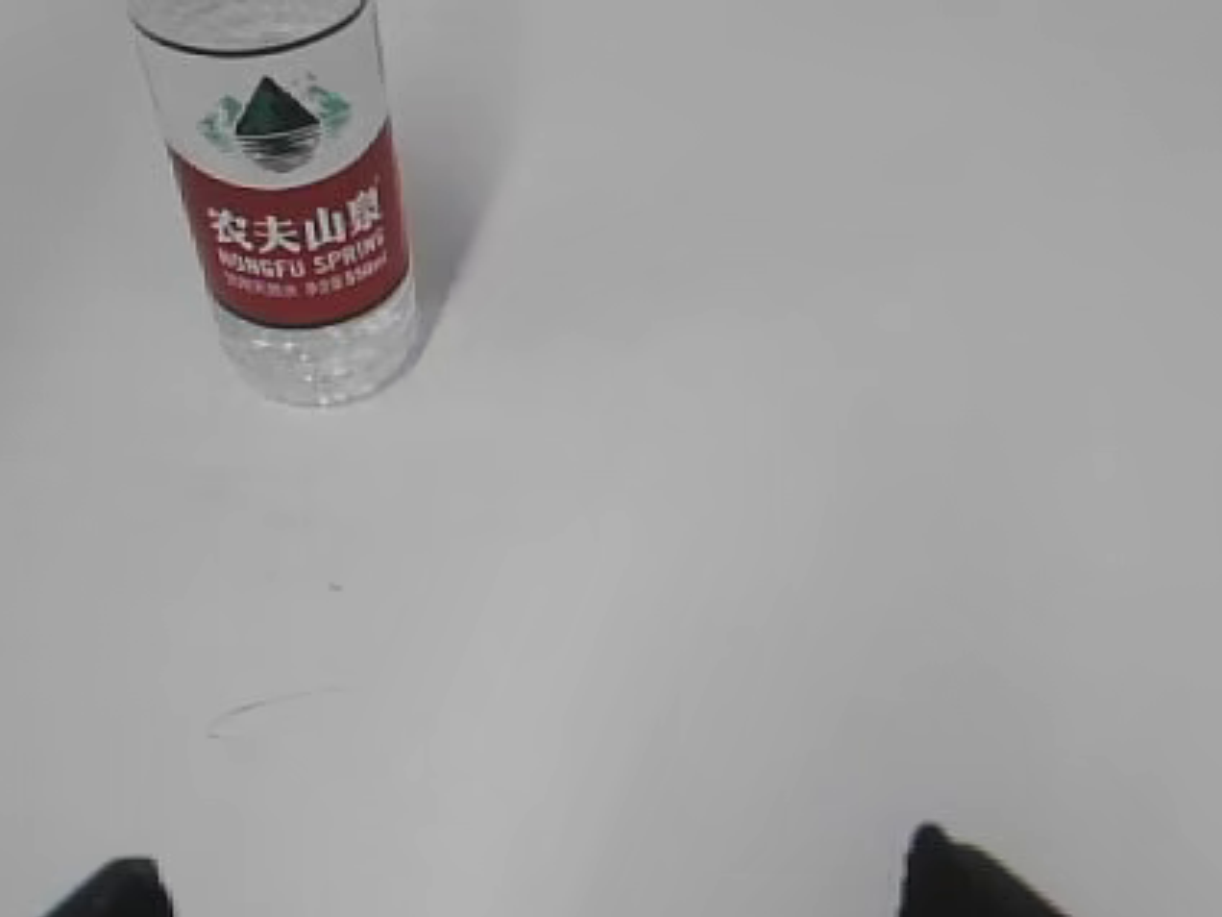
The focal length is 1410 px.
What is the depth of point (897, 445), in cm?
43.8
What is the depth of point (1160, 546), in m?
0.414
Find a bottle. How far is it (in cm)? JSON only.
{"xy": [289, 203], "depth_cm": 38.1}
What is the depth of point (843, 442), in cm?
43.9
